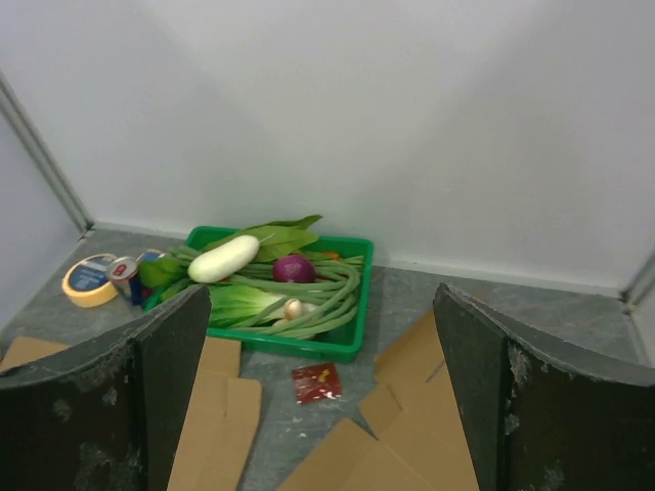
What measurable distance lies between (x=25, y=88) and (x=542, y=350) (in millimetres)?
940

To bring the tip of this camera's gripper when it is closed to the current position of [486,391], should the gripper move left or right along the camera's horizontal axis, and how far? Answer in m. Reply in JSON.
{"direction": "right", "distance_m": 0.044}

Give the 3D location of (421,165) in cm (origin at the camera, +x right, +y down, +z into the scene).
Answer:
(15.7, -13.3, 65.8)

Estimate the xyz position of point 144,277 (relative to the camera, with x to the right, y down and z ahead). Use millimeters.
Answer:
(-302, 53, 666)

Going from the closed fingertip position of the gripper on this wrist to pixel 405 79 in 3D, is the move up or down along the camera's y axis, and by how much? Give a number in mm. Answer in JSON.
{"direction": "up", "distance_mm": 256}

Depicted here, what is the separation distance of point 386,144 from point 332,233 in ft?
0.760

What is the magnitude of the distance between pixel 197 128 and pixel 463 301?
2.243ft

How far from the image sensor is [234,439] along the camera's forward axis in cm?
57.7

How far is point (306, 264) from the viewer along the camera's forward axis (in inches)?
27.57

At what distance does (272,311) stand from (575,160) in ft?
1.722

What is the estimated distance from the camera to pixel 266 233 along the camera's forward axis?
72.4cm

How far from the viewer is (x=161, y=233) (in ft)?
2.950

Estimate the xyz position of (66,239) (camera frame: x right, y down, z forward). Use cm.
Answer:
(-61.2, -1.5, 93.5)

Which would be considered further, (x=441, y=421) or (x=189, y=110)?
(x=189, y=110)

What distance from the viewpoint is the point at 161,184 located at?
2.703 feet

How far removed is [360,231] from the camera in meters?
0.790

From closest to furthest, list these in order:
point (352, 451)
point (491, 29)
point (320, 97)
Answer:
point (491, 29), point (352, 451), point (320, 97)

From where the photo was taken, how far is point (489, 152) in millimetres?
618

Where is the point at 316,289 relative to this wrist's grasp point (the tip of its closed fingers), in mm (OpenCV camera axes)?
(-12, 53, 501)

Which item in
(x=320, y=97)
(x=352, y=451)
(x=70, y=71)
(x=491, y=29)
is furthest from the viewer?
(x=70, y=71)

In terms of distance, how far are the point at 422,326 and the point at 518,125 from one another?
13.64 inches

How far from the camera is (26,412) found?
0.059m

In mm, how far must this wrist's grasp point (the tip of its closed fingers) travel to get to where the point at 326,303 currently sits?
480

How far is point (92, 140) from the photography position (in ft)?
2.578

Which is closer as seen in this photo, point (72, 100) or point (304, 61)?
point (304, 61)

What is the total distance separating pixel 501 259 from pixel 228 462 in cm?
58.4

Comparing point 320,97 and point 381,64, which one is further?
point 320,97
